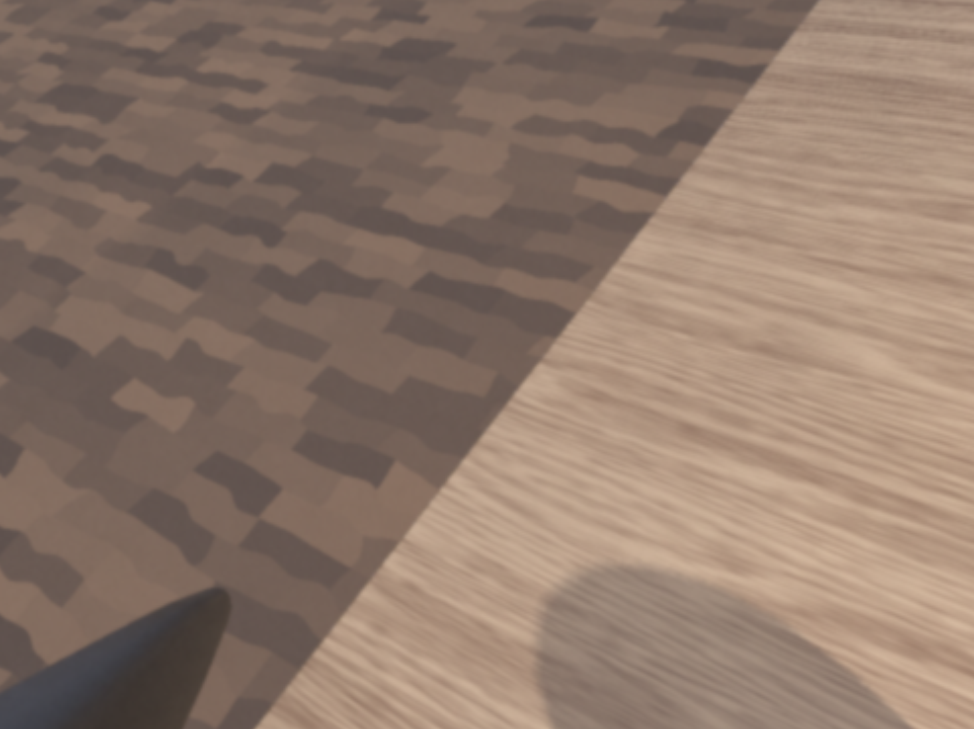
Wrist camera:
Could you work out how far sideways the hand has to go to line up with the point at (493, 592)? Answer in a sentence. Relative to the jaws, the side-to-side position of the point at (493, 592) is 21 mm to the left.
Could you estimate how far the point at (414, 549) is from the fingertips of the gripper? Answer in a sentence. The distance separating the point at (414, 549) from the fingertips is 181 mm.
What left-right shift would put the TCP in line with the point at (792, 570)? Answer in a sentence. With respect to the gripper tips, the lateral displacement of the point at (792, 570) is 64 mm to the right.
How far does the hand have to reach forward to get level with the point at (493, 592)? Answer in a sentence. Along the gripper's pointing direction, the point at (493, 592) lies ahead of the fingertips by 144 mm.
